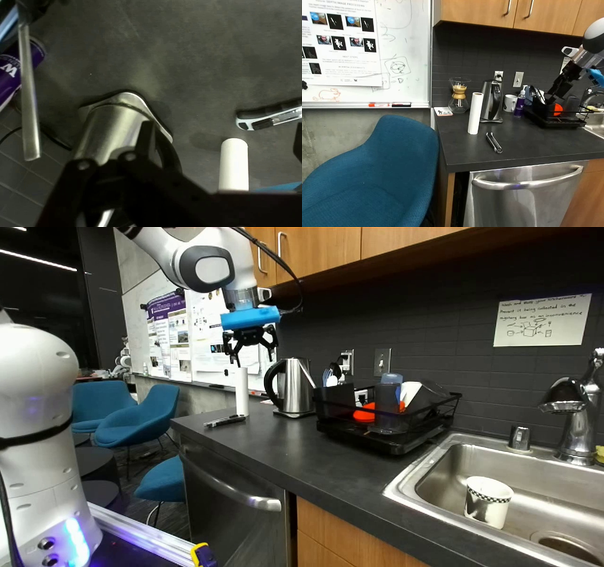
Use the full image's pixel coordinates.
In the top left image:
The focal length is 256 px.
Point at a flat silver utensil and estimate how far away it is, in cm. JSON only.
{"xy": [29, 96], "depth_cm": 20.4}
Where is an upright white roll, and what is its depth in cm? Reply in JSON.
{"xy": [234, 166], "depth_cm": 47.6}
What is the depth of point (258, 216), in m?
0.082
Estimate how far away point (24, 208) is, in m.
0.515
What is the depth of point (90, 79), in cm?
46.4
